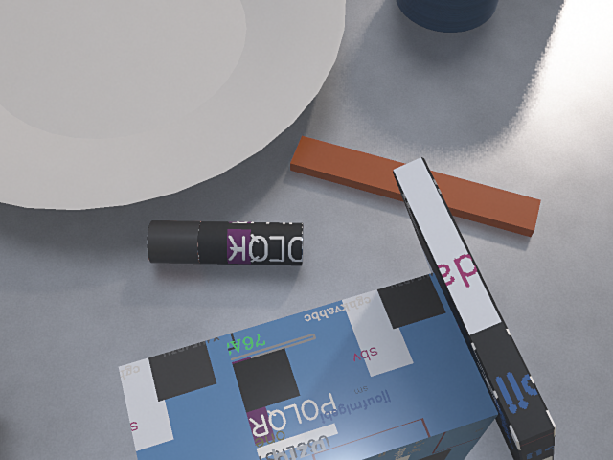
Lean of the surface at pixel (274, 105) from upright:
67°
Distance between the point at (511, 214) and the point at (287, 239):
0.101 m
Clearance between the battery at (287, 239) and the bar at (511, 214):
0.032 m
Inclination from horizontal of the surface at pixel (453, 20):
90°
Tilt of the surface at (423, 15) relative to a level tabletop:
90°
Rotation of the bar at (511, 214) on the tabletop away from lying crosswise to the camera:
19°
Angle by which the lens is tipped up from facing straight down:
30°
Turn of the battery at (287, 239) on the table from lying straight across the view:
1°
